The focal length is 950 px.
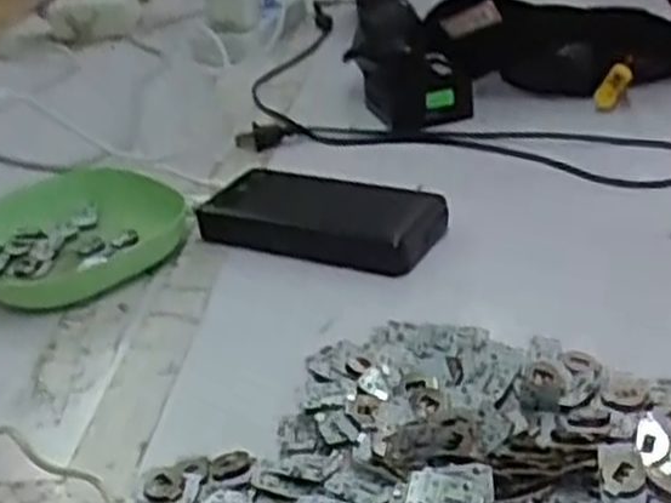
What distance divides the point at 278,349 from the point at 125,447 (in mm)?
97

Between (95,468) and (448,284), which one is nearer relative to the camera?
(95,468)

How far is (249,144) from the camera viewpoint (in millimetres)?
772

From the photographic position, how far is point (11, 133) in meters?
0.79

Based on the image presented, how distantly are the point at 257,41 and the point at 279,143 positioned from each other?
0.24m

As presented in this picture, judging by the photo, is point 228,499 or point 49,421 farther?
point 49,421

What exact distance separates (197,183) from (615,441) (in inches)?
15.89

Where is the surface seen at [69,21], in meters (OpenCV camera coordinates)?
(-0.308, -0.267, 1.130)

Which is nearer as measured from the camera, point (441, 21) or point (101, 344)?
point (101, 344)

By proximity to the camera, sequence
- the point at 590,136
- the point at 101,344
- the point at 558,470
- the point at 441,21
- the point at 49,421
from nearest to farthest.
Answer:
the point at 558,470
the point at 49,421
the point at 101,344
the point at 590,136
the point at 441,21

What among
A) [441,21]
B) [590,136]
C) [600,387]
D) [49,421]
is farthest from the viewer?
[441,21]

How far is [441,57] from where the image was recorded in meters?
0.82

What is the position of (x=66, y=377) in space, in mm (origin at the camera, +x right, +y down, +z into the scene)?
(-148, 70, 526)

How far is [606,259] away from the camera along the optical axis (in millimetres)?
731

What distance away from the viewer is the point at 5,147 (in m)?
0.80

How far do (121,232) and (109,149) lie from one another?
14.6 cm

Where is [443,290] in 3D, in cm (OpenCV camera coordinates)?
(9.8, 3.5, 85.8)

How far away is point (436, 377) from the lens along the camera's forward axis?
447mm

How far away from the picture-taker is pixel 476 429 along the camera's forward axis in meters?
0.41

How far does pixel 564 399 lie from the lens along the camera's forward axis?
0.44 meters

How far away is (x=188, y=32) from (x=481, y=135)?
0.42 metres

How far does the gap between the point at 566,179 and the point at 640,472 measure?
34.4cm

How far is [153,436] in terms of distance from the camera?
47.4cm
